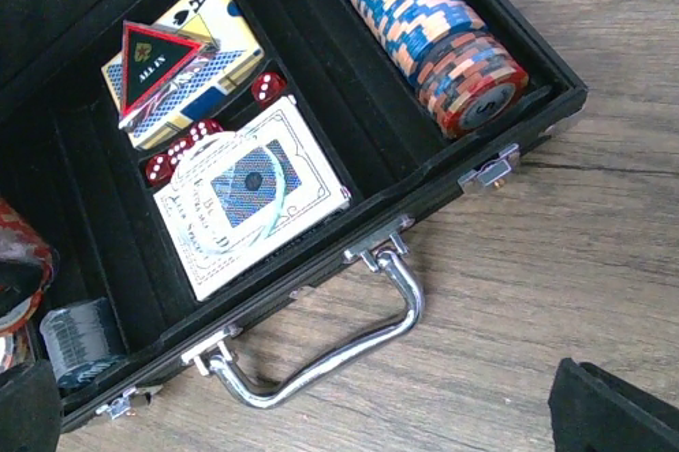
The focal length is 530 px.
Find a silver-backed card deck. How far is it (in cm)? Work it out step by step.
Pixel: (232, 179)
Opposite edges: (174, 243), (320, 148)
Size in the image = sqrt((320 - 174)**2 + (243 - 148)**2) = 174 px
Actual size ~ 8.9 cm
Distance = focal length * actual size / size in the image = 530 * 8.9 / 174 = 27.1 cm
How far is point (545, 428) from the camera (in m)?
0.208
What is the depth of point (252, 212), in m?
0.252
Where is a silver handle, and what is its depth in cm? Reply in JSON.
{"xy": [220, 363], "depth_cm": 24.7}
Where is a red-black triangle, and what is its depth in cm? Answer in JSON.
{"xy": [156, 53], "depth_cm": 29.3}
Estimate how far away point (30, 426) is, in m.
0.086
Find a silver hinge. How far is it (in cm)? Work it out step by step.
Pixel: (484, 179)
Opposite edges: (465, 192), (520, 156)
Size in the image = sqrt((520 - 465)**2 + (192 - 156)**2) = 66 px
Actual size ~ 2.6 cm
Distance = focal length * actual size / size in the image = 530 * 2.6 / 66 = 20.9 cm
